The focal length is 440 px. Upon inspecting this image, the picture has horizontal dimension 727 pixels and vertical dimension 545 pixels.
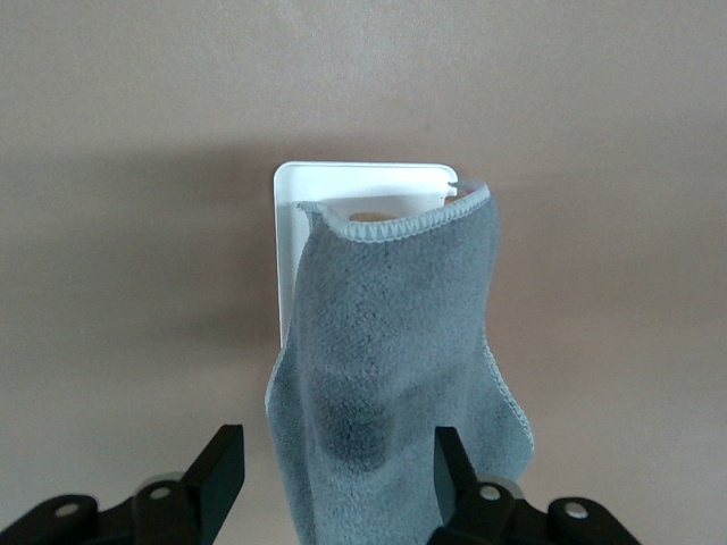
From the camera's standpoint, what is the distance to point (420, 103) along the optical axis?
24.2 centimetres

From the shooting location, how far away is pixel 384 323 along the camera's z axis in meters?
0.14

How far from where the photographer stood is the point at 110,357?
0.874 feet

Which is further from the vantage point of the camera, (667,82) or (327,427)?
(667,82)

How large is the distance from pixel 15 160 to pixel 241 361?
0.16 m

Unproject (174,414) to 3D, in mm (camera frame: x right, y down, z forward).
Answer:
(-127, 91, 288)

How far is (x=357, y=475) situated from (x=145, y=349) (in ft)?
0.57

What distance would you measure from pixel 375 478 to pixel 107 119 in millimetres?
212

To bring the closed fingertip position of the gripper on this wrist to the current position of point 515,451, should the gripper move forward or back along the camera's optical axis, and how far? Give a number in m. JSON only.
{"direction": "forward", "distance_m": 0.074}

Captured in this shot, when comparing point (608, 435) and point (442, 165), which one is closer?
point (442, 165)

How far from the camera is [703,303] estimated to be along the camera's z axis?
0.33m

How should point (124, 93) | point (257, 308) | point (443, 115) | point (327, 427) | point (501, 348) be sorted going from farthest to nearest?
point (501, 348) → point (257, 308) → point (443, 115) → point (124, 93) → point (327, 427)

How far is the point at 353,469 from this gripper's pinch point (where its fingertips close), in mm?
11

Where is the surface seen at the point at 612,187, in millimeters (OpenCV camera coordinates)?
(157, -57, 280)

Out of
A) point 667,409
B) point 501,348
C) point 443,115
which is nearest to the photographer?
point 443,115

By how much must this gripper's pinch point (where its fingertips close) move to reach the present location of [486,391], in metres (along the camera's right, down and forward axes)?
(0.071, -0.004, 0.059)

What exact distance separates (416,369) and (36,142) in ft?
0.71

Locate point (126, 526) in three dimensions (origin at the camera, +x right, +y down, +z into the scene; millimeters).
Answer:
(-57, 59, 104)

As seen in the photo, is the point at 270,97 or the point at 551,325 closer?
the point at 270,97

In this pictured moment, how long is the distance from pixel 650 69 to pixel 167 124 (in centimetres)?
27.4

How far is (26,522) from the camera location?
0.322ft

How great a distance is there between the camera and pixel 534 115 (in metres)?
0.25

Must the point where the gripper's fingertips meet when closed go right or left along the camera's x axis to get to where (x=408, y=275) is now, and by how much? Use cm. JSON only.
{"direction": "right", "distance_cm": 2.3}

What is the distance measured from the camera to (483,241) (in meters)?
0.16

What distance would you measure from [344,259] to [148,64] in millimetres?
161

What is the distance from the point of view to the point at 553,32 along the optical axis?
23.9 centimetres

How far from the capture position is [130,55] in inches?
8.31
